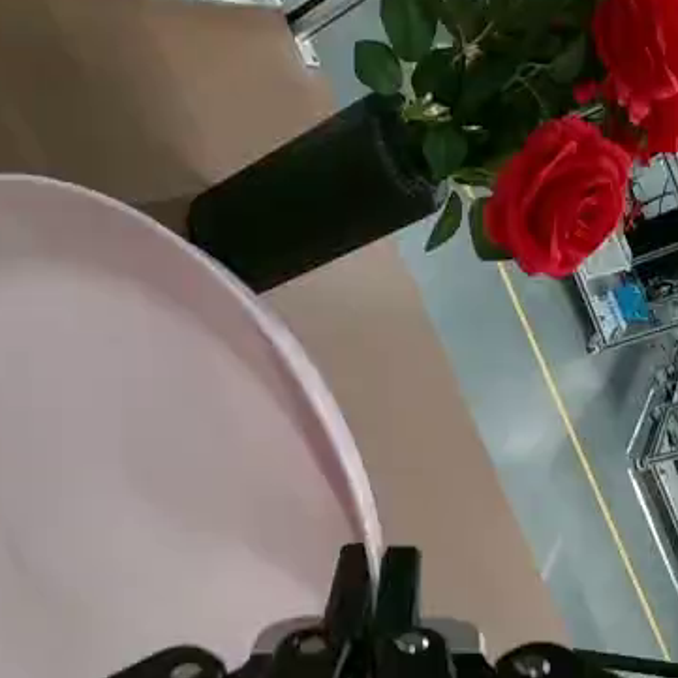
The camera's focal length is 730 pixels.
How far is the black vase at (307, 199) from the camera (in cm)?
53.3
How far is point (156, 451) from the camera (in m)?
0.180
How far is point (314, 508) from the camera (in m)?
0.168
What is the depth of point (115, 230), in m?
0.158
